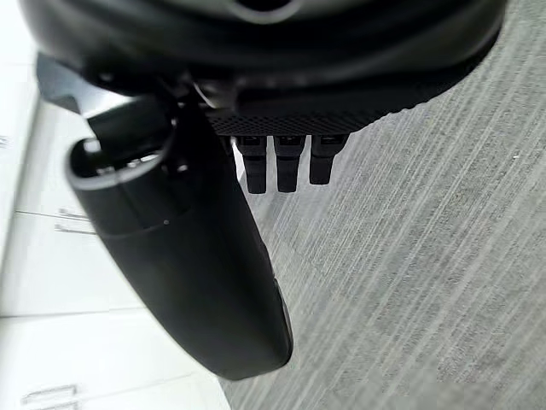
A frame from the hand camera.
The distance from the camera to point (476, 304) comes out to 490 mm.
The depth of point (525, 302) is 439 mm.
Between point (424, 340) and point (417, 137), the nearer to the camera turns out to be point (424, 340).
The distance from the camera to point (344, 295) is 703 mm.
From point (424, 340) to point (344, 295) it is 209 mm.
The straight-line distance between point (417, 137) and point (525, 302) is 399 mm.
The distance from point (53, 345) to point (319, 210) is 1097 mm.
